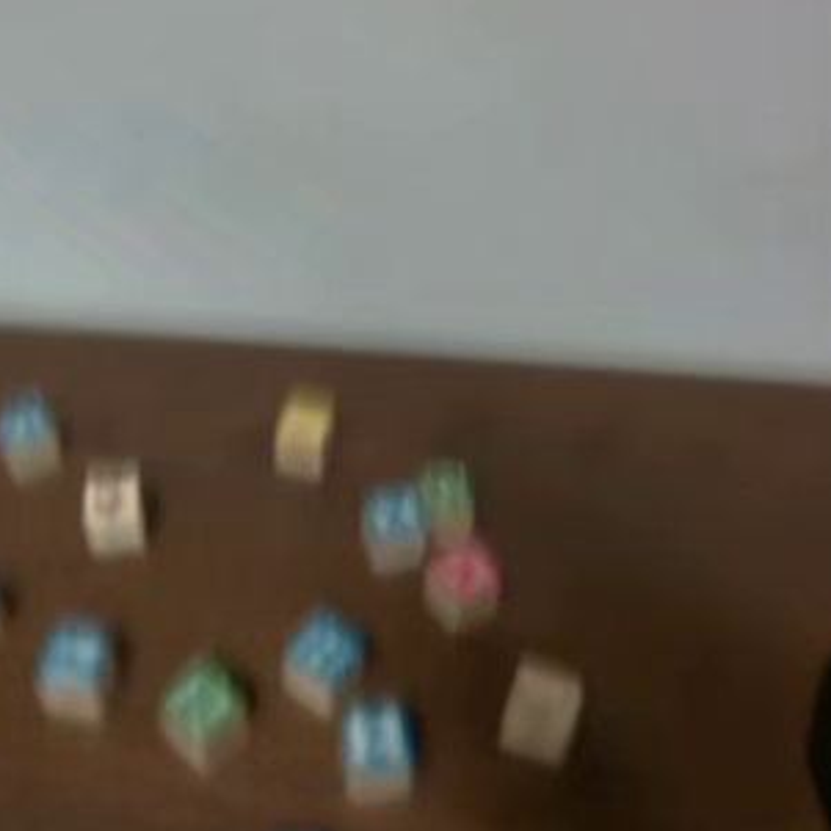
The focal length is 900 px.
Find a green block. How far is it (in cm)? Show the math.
Position in the image: (205, 699)
Edge pixels: (176, 728), (231, 674)
Size in the image = √((231 - 176)² + (728 - 674)²) = 77 px
Real size ≈ 3.6 cm
Depth = focal length · real size / size in the image = 900 · 3.6 / 77 = 42.1 cm
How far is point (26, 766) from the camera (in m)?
0.438
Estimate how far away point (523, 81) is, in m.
0.522
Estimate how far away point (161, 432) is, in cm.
60.1
